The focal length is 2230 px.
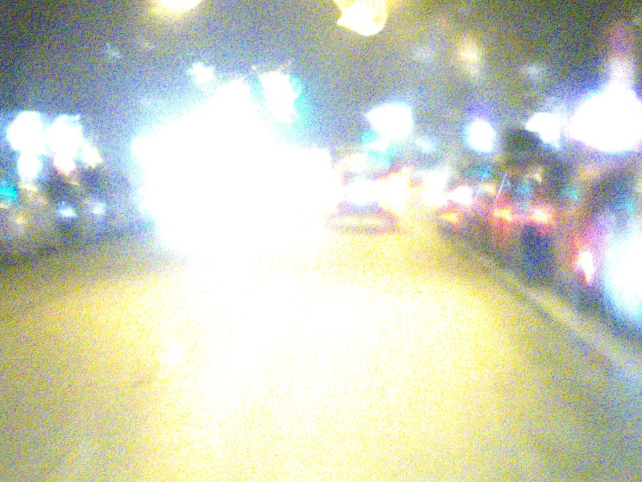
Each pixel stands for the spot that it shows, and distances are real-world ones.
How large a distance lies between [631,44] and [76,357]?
23279 mm

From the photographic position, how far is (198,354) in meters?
17.6

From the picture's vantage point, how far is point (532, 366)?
1641 cm

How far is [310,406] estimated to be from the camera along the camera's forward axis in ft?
46.1

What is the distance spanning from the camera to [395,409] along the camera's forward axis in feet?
44.8

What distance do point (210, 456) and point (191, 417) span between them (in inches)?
65.1

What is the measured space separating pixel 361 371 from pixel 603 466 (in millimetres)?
5303

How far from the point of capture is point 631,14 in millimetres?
38693

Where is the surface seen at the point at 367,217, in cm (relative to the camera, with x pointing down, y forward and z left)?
(-55, 5298, -112)

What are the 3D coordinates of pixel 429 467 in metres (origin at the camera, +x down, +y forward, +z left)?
(1.12, 11.12, -0.54)

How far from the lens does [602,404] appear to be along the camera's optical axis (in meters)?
14.0

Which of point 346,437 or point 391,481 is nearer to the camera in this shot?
point 391,481

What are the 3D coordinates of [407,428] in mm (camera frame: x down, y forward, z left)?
(1054, 12695, -490)

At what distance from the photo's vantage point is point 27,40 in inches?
2594

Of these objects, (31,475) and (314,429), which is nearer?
(31,475)

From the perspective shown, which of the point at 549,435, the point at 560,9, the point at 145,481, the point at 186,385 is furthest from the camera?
the point at 560,9

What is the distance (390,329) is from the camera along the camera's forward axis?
1973cm

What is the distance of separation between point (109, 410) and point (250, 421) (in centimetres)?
122

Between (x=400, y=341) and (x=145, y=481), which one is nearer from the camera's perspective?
(x=145, y=481)

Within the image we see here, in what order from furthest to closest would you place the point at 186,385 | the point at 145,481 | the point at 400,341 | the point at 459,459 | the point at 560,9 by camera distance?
1. the point at 560,9
2. the point at 400,341
3. the point at 186,385
4. the point at 459,459
5. the point at 145,481

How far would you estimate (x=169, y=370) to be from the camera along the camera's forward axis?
53.2ft

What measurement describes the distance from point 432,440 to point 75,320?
9.00 meters

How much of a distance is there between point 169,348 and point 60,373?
1.78 metres
